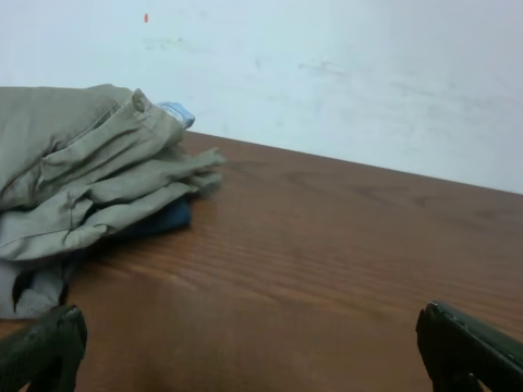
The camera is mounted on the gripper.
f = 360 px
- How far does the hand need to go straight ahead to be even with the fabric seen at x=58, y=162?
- ~165 millimeters
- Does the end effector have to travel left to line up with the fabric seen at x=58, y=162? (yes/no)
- Yes
